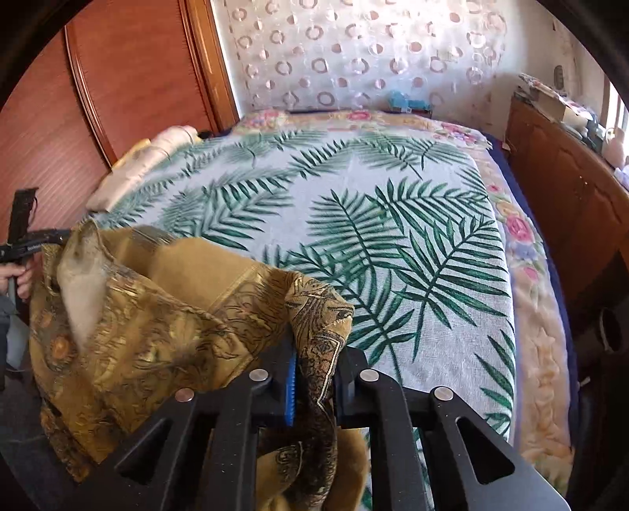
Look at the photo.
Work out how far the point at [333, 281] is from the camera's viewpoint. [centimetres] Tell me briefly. Depth: 15.1 cm.
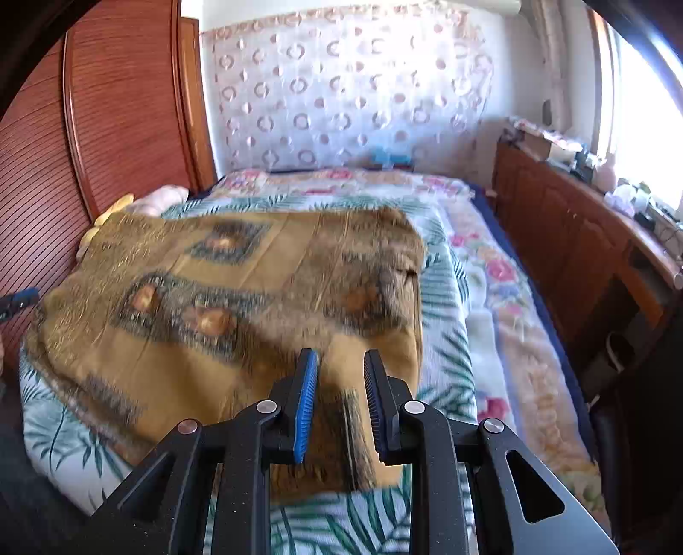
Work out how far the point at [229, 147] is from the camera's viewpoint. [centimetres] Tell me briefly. Depth: 191.4 cm.
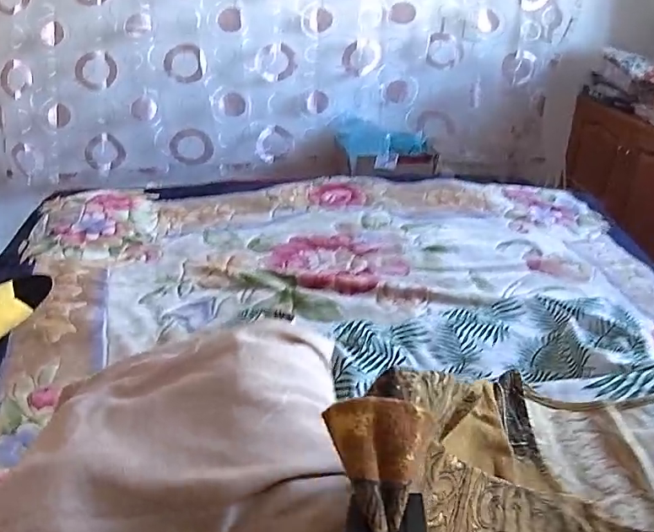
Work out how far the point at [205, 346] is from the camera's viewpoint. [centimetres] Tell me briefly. Depth: 23.4 cm.
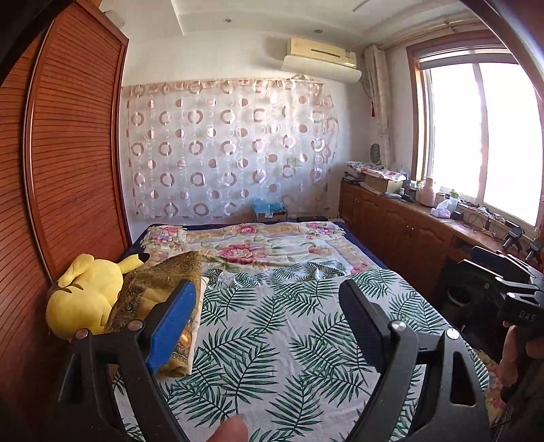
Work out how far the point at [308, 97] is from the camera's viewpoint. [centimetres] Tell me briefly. Depth: 179.4 cm.
